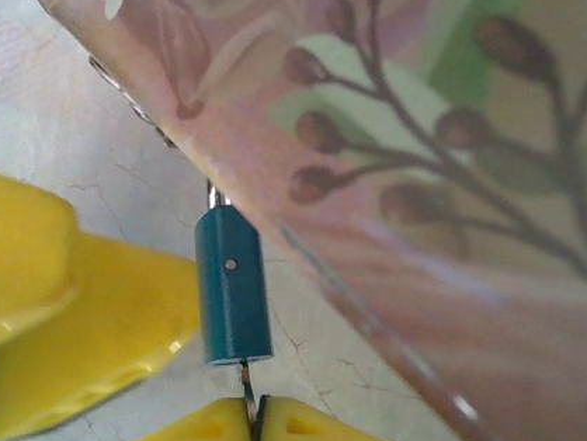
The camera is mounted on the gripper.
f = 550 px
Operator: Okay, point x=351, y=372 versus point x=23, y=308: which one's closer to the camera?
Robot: point x=23, y=308
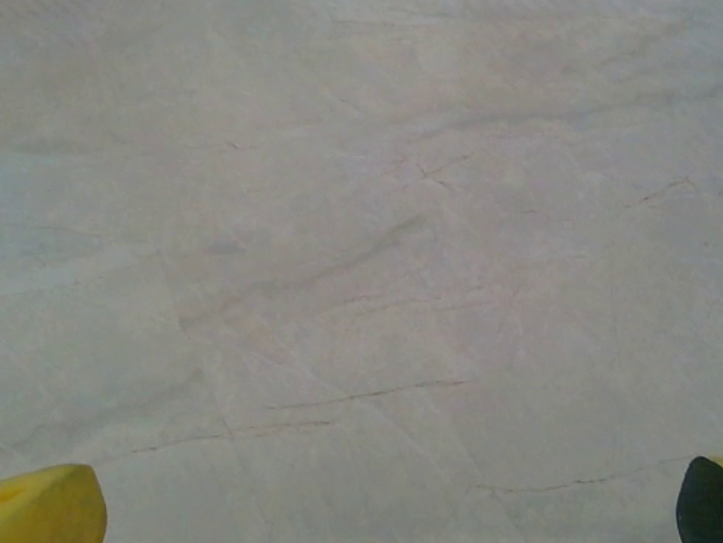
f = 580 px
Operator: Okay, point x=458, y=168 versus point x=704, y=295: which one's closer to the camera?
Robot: point x=704, y=295
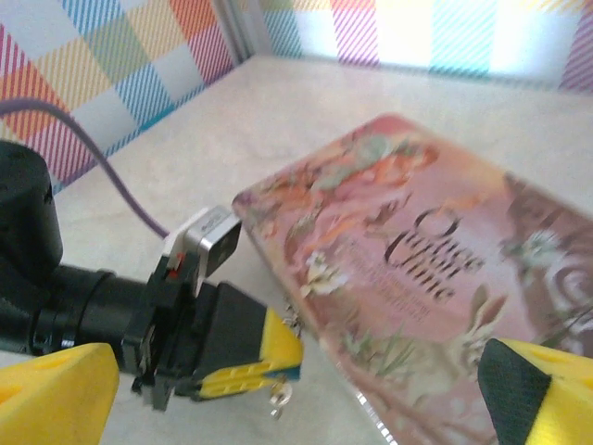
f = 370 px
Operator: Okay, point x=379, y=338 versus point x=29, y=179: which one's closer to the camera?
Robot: point x=29, y=179
